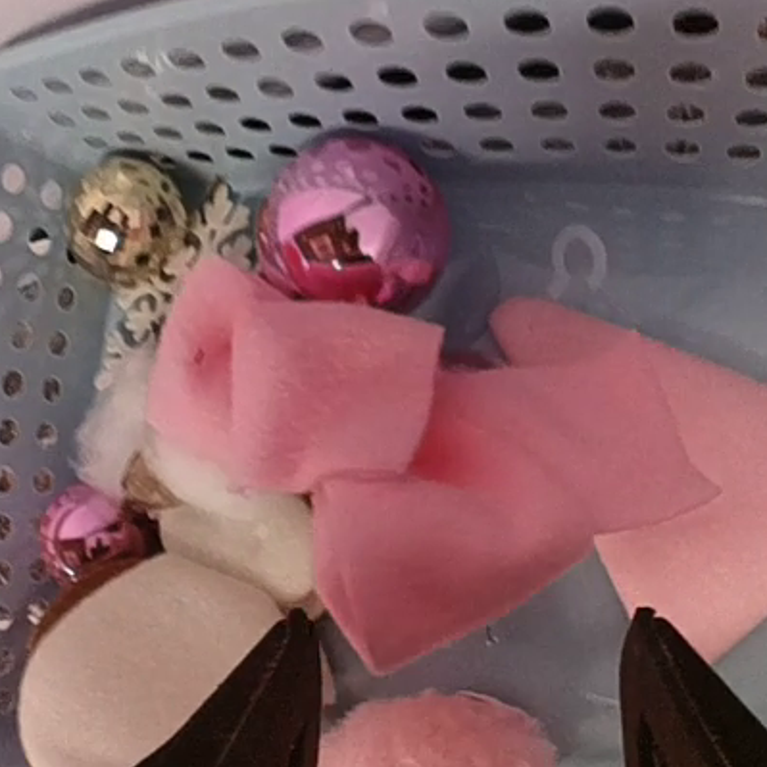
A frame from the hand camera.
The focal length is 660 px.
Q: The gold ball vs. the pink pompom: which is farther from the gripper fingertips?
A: the gold ball
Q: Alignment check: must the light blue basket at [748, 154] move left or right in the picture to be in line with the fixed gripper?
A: left
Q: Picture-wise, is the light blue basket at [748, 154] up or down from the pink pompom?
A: up
